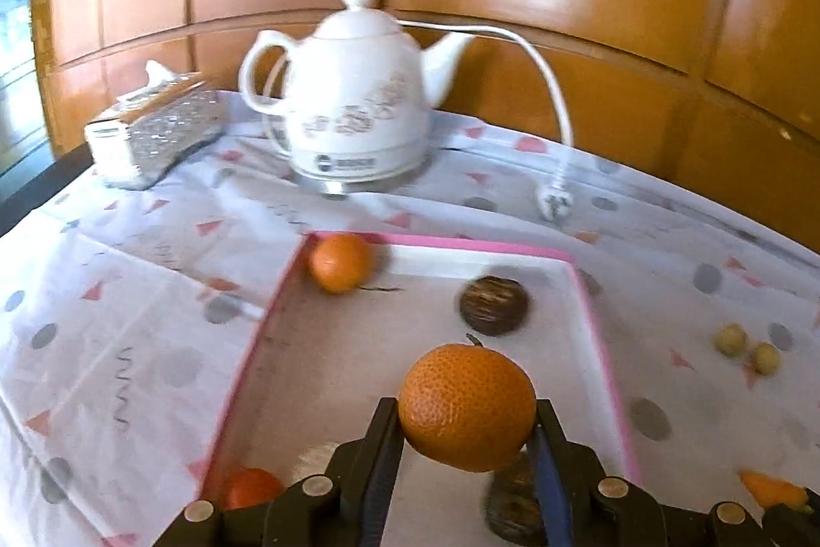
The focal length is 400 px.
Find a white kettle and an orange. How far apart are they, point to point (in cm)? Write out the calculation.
White kettle: pixel (361, 91), depth ≈ 30.4 cm
Orange: pixel (464, 403), depth ≈ 10.5 cm
Gap in the image plane ≈ 22.3 cm
Depth gap = 30.4 - 10.5 = 19.9 cm
Straight-line distance = √(gap in the image plane² + depth gap²) = √(22.3² + 19.9²) = 29.9 cm
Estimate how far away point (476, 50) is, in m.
0.407
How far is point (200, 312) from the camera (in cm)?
23.5
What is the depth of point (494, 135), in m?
0.431
